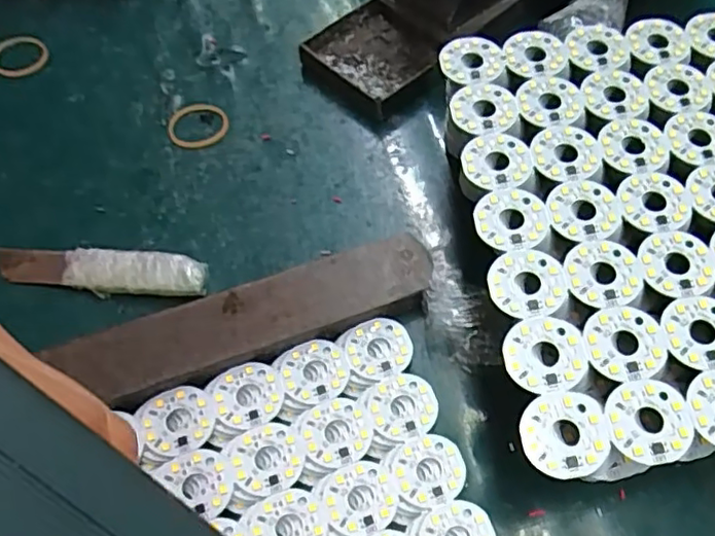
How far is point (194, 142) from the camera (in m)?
0.348
